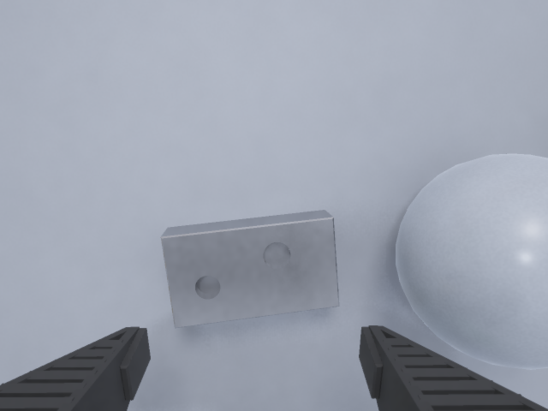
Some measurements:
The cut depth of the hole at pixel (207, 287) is 5mm.
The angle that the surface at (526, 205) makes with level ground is 50°.
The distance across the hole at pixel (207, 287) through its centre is 9mm.
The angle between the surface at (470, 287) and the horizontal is 50°.
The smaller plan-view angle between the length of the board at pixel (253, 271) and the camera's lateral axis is 5°.
